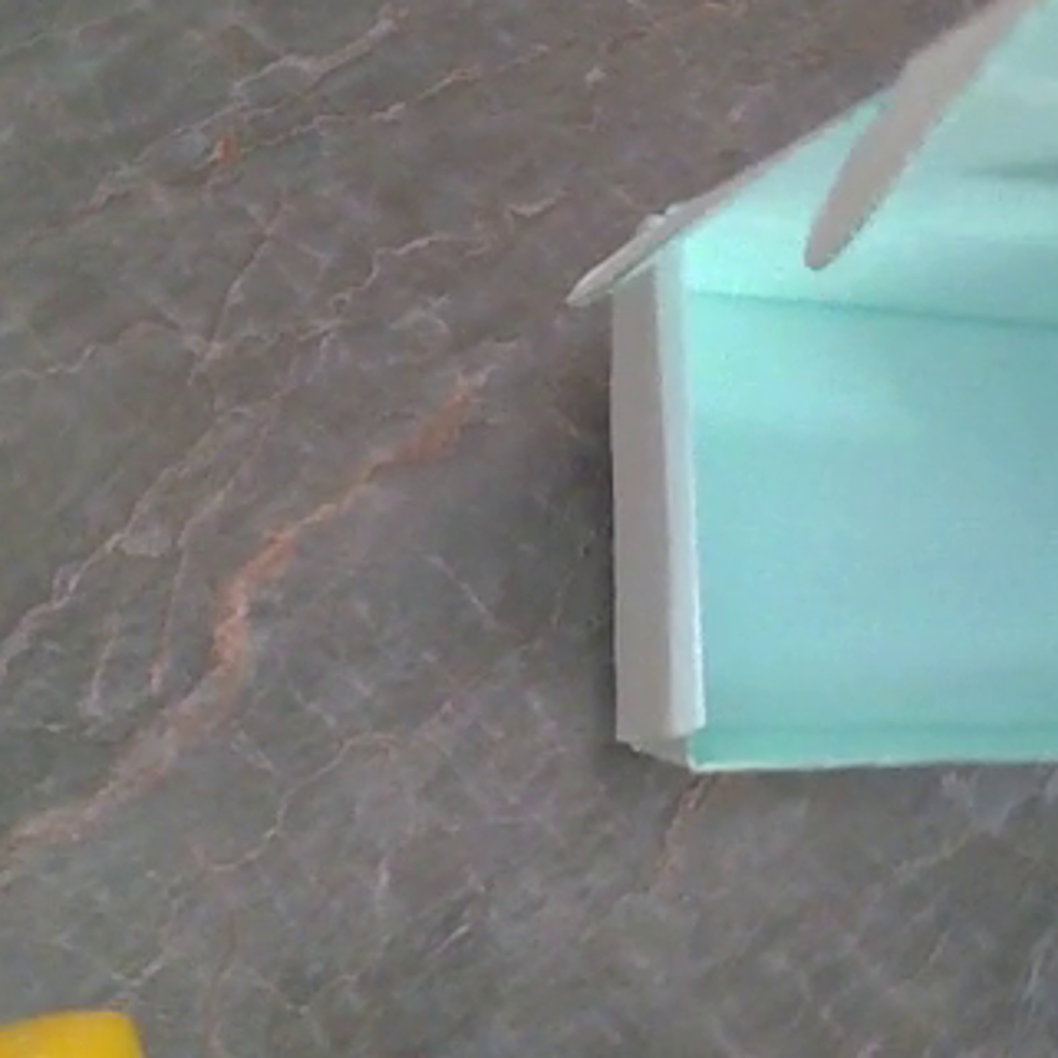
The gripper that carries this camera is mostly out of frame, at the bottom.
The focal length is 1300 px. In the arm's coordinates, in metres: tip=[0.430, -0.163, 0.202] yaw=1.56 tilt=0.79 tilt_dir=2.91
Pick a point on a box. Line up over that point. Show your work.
Box: at (957, 538)
Spot straight below the gripper: (504, 1005)
Gap right in the picture: about 0.103 m
Gap up in the picture: about 0.105 m
Picture right, in the arm's axes = (cos(yaw), sin(yaw)) = (cos(1.56), sin(1.56)) = (0.011, 1.000)
Picture up, in the arm's axes = (-sin(yaw), cos(yaw)) = (-1.000, 0.011)
Move = gap right * picture right + gap up * picture up = 0.103 * (0.011, 1.000) + 0.105 * (-1.000, 0.011) = (-0.104, 0.104) m
New position = tip + move = (0.430, -0.163) + (-0.104, 0.104) = (0.326, -0.059) m
Length of the move = sqrt((-0.104)^2 + 0.104^2) = 0.147 m
Lined up to begin with (within 0.02 m)? 0.147 >= 0.02, so no
